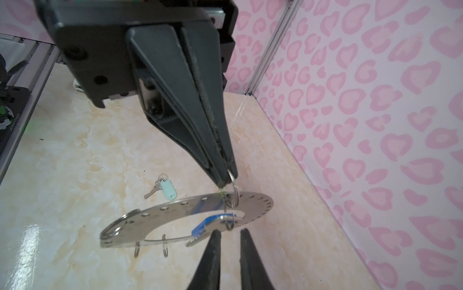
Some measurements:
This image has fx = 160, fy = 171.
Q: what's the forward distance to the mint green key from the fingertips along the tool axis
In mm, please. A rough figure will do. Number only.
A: 213
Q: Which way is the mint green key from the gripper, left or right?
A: left
